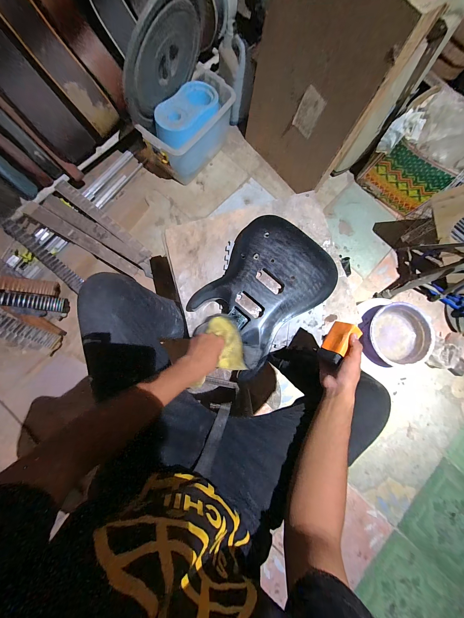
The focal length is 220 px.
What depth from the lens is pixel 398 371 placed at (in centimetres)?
105.3

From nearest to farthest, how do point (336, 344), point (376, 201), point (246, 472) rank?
1. point (246, 472)
2. point (336, 344)
3. point (376, 201)

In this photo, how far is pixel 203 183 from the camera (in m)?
1.14

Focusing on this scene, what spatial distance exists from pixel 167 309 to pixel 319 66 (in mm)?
966

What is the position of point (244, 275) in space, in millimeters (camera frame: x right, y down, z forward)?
(35, -92, 610)

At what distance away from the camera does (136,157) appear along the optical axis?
114.0 centimetres

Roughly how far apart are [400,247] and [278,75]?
942 millimetres

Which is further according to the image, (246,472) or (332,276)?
(332,276)

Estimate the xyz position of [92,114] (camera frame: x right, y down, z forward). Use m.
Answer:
(-0.545, -0.757, 0.872)

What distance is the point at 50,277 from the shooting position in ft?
3.06

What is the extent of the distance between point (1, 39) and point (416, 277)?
1734mm

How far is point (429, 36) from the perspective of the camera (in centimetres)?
69.9

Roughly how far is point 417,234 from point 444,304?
0.37m

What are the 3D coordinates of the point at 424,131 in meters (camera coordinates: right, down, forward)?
(0.790, -0.728, 0.920)

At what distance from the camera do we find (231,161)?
1154 mm

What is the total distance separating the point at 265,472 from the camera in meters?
0.43

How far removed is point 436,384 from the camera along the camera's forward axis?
106.2 cm

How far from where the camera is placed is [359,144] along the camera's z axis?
100.3 cm

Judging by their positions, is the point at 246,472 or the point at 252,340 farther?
the point at 252,340

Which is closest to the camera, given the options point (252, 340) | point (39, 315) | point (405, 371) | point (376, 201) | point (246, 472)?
point (246, 472)

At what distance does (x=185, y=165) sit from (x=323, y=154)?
59.1 centimetres

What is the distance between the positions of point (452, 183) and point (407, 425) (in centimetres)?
106.6

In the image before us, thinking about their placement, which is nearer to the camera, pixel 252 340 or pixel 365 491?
pixel 252 340
